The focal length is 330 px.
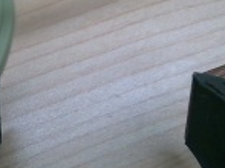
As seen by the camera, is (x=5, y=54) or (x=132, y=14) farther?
(x=132, y=14)

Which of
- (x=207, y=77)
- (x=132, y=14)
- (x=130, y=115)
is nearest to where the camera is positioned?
(x=207, y=77)

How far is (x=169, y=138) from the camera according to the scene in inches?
4.58

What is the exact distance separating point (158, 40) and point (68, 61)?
3.8 centimetres

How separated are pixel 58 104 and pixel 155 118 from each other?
34mm

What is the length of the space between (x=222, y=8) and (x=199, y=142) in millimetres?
75

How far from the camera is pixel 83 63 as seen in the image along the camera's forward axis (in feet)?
0.415

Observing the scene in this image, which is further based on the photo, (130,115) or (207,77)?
(130,115)

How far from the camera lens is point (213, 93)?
87 millimetres

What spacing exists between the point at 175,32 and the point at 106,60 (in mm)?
33

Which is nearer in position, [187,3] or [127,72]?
[127,72]

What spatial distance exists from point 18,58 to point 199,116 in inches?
2.68

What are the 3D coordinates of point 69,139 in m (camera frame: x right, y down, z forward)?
(-0.015, 0.019, 0.110)

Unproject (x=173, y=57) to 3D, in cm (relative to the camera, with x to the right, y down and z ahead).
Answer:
(2.3, -1.0, 13.4)

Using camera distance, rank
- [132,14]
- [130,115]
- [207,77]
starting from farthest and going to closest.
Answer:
1. [132,14]
2. [130,115]
3. [207,77]

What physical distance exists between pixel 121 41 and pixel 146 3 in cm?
2.5

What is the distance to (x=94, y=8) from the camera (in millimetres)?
141

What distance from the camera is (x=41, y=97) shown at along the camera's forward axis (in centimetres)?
11.6

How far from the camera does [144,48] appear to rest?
0.134 m

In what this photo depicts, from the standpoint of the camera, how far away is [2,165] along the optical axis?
0.102 metres

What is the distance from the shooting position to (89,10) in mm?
141

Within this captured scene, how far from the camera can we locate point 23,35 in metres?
0.129

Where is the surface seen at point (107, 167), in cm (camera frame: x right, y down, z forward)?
(-0.2, 2.7, 10.8)
